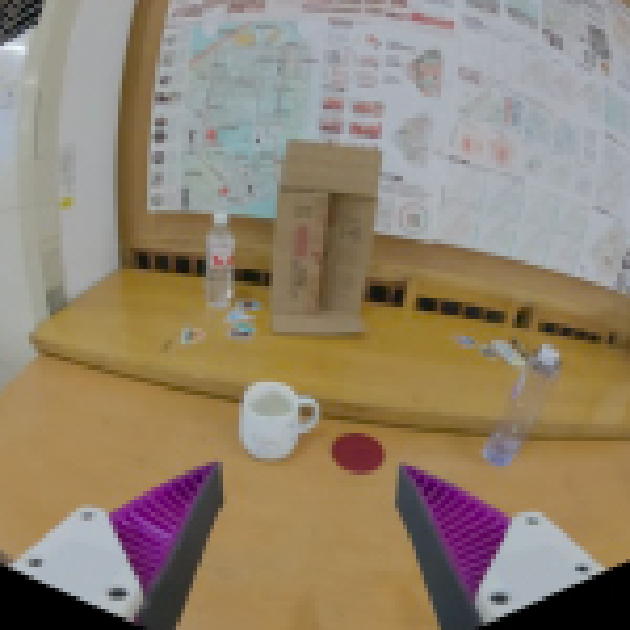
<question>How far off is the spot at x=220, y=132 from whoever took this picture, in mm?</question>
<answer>roughly 906 mm</answer>
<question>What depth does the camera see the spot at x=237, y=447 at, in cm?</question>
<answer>roughly 55.4 cm</answer>
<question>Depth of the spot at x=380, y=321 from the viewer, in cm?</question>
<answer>roughly 92.3 cm</answer>
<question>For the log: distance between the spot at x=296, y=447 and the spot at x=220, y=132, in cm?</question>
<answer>roughly 82.9 cm</answer>
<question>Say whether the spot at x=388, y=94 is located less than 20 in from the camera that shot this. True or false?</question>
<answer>false</answer>
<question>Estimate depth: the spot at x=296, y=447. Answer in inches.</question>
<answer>roughly 22.4 in</answer>
